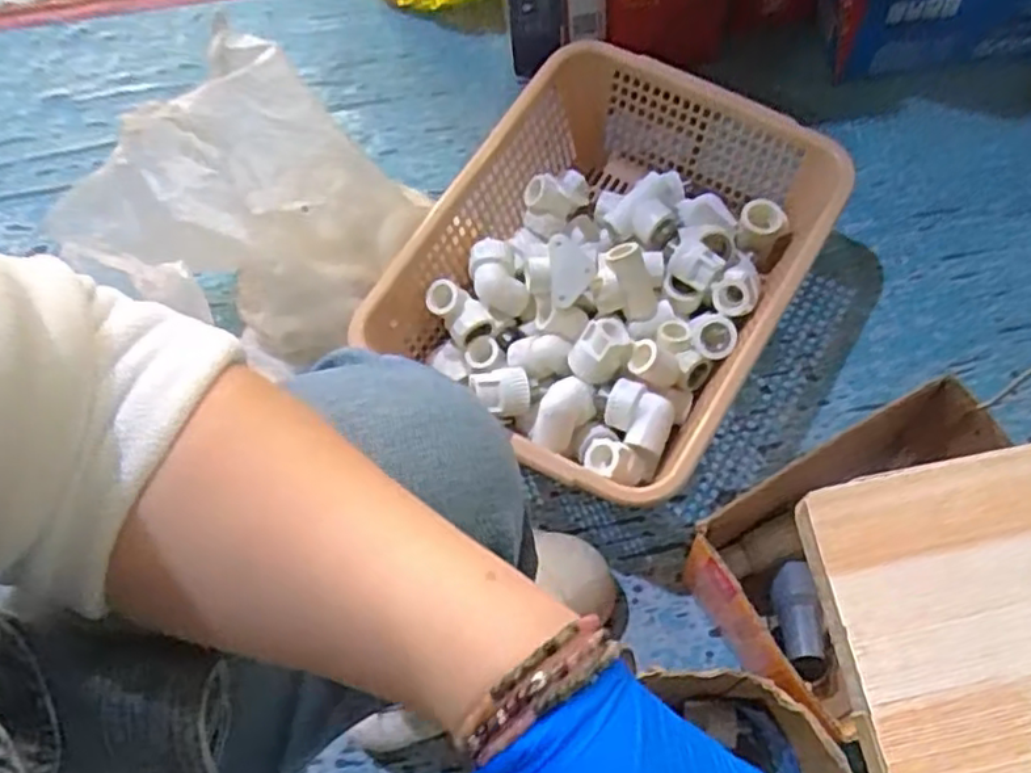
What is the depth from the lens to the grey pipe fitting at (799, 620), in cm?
70.2
